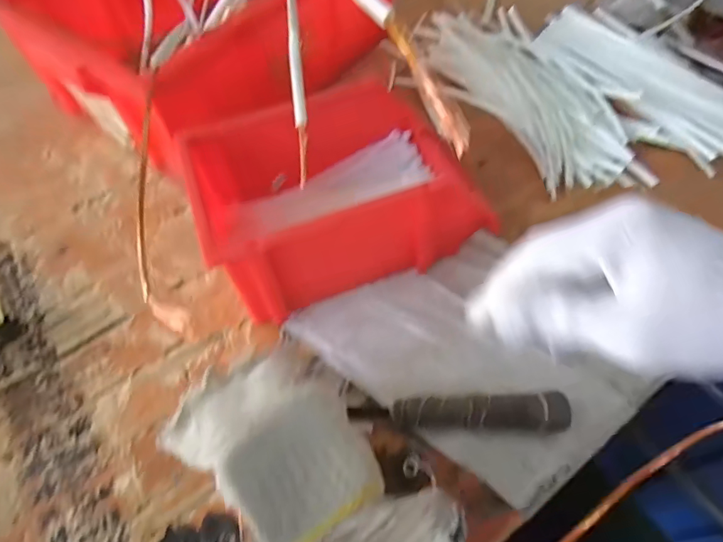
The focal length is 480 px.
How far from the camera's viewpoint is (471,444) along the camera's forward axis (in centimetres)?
37.4

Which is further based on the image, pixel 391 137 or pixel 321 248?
pixel 391 137

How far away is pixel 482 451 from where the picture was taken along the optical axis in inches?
14.58

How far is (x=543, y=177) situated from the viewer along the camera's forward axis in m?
0.515

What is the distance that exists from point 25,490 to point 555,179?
0.554m

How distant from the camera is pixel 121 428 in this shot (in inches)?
15.38

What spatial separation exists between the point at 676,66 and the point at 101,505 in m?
0.725

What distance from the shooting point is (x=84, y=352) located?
43.5 cm

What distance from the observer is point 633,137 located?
1.788 feet

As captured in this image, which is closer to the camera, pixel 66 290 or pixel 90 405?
pixel 90 405

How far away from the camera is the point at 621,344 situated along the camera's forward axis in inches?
8.66

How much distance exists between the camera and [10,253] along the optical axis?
1.655ft

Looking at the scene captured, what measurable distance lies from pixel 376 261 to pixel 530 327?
0.662 feet

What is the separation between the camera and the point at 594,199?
1.675 ft

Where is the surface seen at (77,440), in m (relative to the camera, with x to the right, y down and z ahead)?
(-0.229, 0.137, 0.388)

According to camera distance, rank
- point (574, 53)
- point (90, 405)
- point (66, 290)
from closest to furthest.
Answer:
point (90, 405)
point (66, 290)
point (574, 53)

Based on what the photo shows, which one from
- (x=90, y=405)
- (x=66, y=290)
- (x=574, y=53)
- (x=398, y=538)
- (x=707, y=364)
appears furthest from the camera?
(x=574, y=53)

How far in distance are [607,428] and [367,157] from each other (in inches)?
13.09

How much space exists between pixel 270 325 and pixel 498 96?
37.9cm

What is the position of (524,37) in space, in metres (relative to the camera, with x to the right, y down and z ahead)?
(0.217, -0.312, 0.640)

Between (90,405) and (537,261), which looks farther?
(90,405)

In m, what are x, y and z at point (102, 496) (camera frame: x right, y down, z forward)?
(-0.196, 0.171, 0.363)

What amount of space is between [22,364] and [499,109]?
55.7 centimetres
